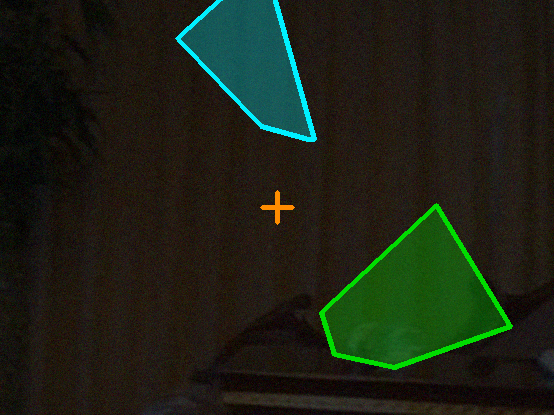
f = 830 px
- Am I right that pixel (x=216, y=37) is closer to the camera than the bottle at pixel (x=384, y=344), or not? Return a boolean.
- false
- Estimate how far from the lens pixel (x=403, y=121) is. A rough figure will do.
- 3.2 meters
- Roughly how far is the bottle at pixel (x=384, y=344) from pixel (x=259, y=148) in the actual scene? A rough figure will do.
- 2.1 meters
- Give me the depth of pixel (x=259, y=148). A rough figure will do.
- 3.2 meters
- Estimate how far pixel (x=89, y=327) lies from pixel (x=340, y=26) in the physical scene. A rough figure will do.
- 1.5 meters
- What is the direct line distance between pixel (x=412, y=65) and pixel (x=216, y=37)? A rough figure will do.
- 0.8 meters
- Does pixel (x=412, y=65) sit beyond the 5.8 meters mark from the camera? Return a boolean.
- false
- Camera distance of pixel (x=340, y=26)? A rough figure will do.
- 3.3 meters
